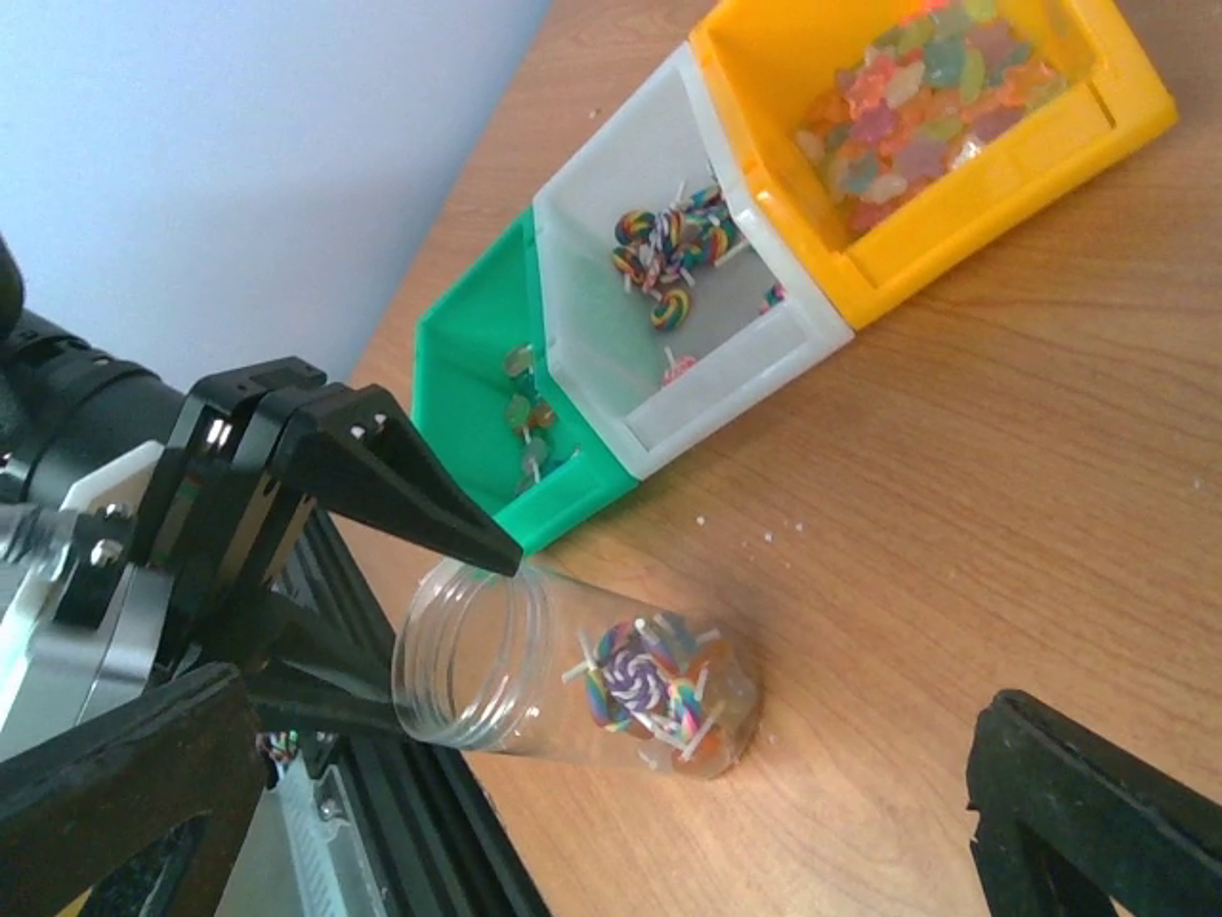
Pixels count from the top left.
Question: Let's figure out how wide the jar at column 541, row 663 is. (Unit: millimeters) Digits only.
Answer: 58

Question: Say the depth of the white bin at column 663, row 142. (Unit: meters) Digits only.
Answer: 0.402

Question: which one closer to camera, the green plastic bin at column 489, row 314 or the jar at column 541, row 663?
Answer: jar

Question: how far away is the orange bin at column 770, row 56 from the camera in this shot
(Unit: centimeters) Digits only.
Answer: 36.7

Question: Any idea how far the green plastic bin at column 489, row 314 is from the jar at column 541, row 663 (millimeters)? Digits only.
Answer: 301

